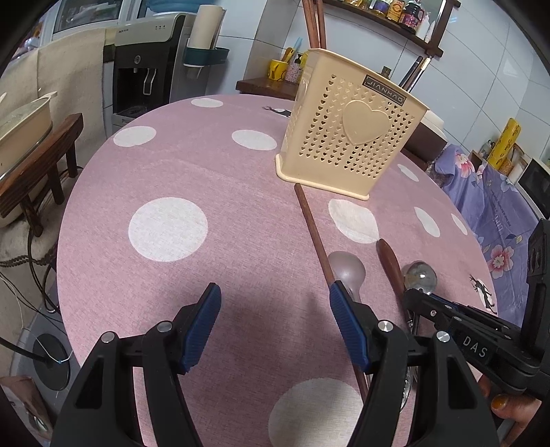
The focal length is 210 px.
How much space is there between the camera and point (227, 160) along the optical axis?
23.9 cm

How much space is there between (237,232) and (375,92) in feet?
0.61

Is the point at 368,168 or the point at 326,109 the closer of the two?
the point at 326,109

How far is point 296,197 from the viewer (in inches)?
8.89

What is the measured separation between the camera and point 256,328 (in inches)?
4.95

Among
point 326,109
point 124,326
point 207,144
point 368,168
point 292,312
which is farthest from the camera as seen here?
point 207,144

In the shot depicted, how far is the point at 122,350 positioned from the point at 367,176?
278 millimetres

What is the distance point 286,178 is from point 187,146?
135 mm

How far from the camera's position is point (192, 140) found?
0.833 feet

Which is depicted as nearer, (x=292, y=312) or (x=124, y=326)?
(x=124, y=326)

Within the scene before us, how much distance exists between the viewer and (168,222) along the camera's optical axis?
160 mm

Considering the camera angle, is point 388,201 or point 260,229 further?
point 388,201

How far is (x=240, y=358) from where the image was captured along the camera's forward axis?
0.11m

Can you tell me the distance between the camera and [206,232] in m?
0.17

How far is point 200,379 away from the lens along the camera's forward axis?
0.310 ft

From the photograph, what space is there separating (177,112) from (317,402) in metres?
0.44

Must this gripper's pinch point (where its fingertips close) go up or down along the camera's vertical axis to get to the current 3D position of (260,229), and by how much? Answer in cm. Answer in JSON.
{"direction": "up", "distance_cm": 3.6}

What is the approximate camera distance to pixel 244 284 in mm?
145

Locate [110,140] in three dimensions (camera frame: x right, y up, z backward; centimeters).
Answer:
(-23.8, 13.0, -21.2)

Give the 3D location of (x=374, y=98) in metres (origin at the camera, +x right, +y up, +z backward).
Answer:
(0.097, 0.129, -0.160)

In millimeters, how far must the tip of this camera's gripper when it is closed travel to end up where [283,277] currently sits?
27

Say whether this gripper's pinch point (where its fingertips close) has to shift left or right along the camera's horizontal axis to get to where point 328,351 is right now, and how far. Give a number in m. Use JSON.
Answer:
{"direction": "right", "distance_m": 0.037}

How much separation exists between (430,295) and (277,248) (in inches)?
5.65

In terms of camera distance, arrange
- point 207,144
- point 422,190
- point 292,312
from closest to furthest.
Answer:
point 292,312
point 207,144
point 422,190

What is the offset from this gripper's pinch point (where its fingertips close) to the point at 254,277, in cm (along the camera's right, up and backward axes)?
(-1.5, 0.1, -2.0)

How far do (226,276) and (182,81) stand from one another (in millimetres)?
746

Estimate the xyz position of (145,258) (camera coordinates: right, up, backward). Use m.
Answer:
(-0.096, -0.020, -0.133)
